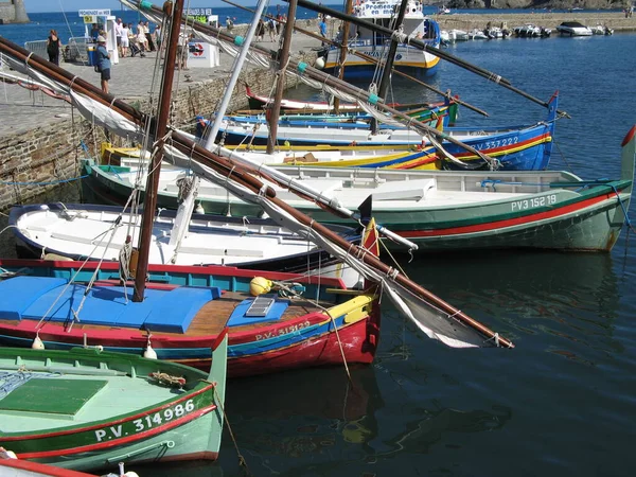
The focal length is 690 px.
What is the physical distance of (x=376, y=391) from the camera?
12.2m

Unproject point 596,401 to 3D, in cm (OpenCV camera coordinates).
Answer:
(475, 278, 1184)

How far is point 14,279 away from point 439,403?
26.7 feet

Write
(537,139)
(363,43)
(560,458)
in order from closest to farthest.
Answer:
(560,458) → (537,139) → (363,43)

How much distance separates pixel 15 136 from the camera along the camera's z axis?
21.1 meters

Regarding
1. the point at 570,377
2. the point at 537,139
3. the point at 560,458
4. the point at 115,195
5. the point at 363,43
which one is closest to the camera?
the point at 560,458

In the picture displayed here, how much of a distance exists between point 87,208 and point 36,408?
25.5ft

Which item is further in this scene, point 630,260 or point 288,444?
point 630,260

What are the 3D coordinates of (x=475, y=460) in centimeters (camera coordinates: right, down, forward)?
(236, 333, 1038)

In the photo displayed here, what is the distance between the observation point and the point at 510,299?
1602cm

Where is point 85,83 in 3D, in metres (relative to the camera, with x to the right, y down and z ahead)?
(-4.04, -2.70, 12.05)

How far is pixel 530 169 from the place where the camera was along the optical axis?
24703 mm

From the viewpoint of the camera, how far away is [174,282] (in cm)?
1358

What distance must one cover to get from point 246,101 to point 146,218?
29.1 metres

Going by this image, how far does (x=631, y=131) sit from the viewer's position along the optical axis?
16469 millimetres

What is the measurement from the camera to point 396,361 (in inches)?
519

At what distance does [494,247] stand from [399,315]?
4215 mm

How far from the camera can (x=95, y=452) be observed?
30.3ft

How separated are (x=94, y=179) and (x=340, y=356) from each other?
1052cm

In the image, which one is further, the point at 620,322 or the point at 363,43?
the point at 363,43

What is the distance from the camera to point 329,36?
6931 centimetres

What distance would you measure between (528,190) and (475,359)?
6977 mm

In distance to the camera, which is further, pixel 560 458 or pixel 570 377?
pixel 570 377
